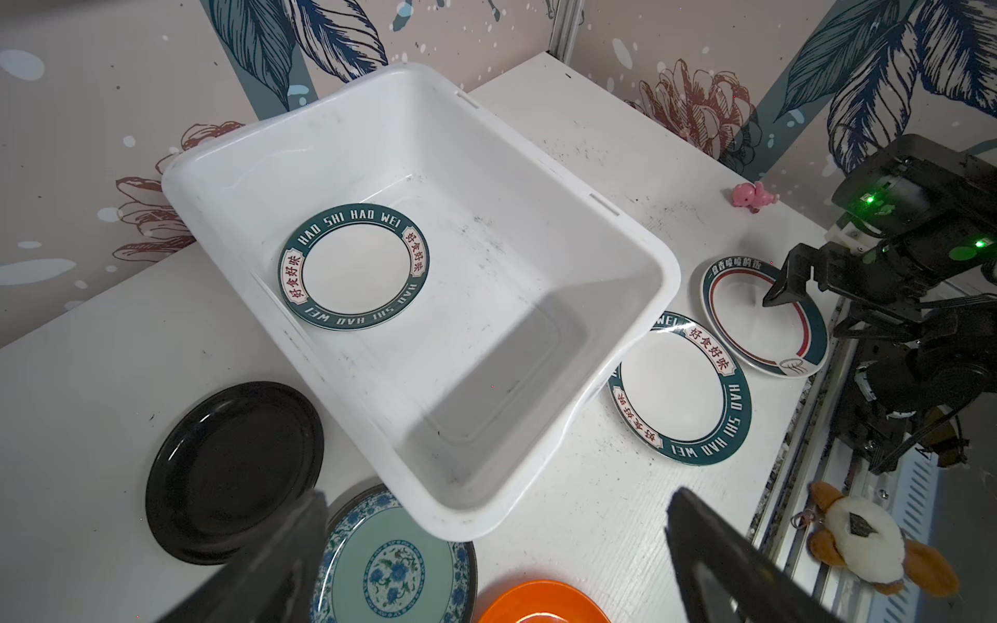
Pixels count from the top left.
**Question:** right or left: where does the small pink toy at <749, 195> have to go to get to the black plate at <237, 461>? Return JSON.
**Answer:** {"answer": "left"}

**Question:** Starting at the small pink toy at <749, 195> in the picture, would you move down or up to reach the plastic bin at <455, 390>? Return JSON.
**Answer:** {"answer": "down"}

**Question:** Hey, can you tell me if the plastic bin at <455, 390> is wider than 30 cm? Return JSON.
**Answer:** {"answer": true}

